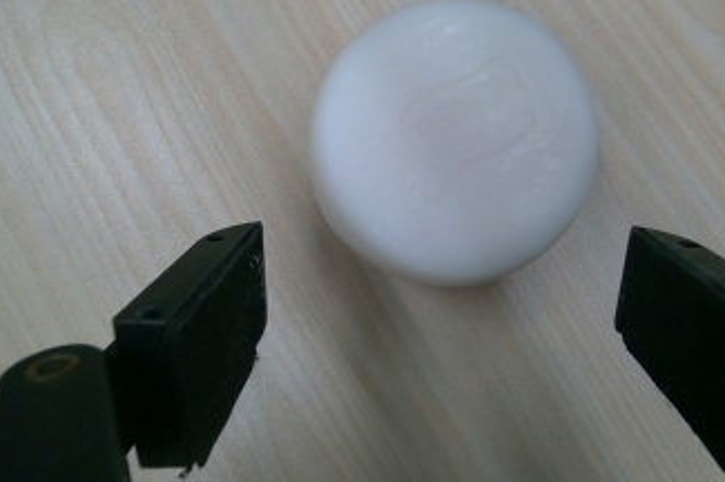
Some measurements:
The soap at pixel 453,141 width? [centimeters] 6.3 centimetres
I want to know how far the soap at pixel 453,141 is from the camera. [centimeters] 10.3 centimetres
